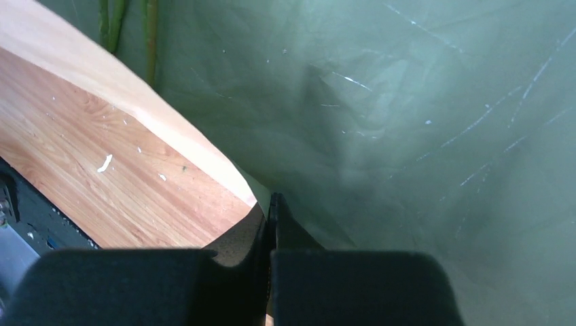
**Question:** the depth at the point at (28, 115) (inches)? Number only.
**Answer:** 10.9

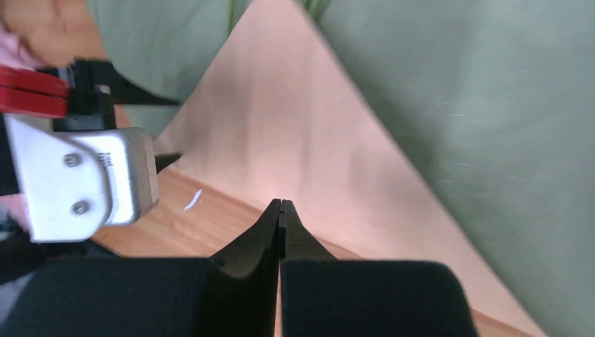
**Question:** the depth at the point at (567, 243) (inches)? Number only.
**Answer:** 6.6

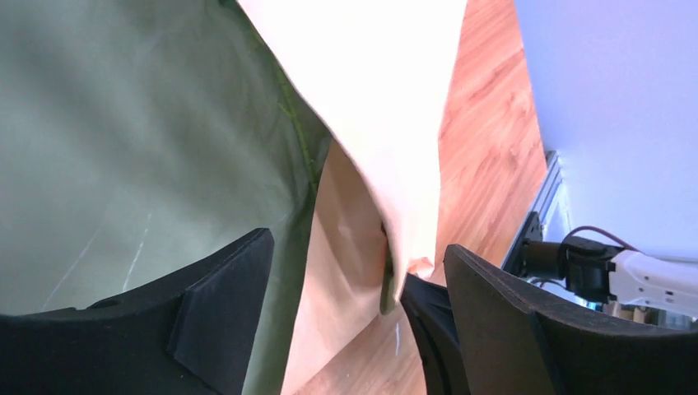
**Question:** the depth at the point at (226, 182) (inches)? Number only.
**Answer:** 9.2

